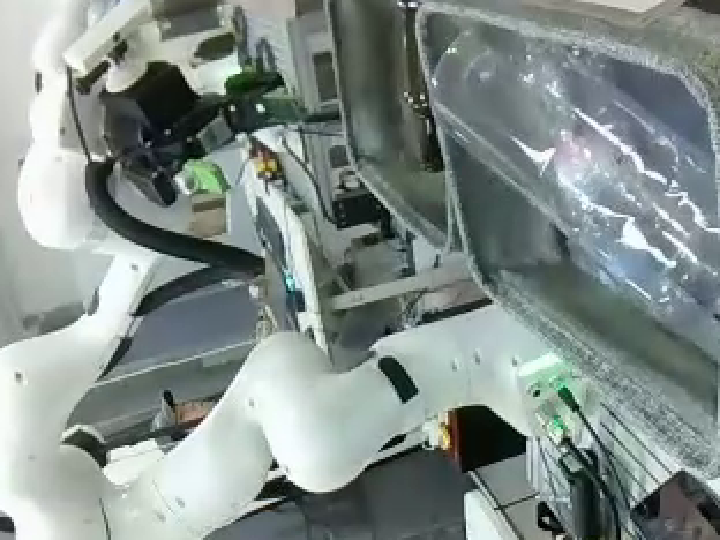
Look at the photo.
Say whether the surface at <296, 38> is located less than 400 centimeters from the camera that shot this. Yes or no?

yes

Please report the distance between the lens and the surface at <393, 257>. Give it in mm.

2572 millimeters

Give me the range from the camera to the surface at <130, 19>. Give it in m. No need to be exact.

0.65 meters

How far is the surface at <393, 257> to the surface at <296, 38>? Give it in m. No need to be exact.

0.73 meters

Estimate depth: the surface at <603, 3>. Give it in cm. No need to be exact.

40 centimeters

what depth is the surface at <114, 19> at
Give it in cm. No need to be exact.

65 centimeters

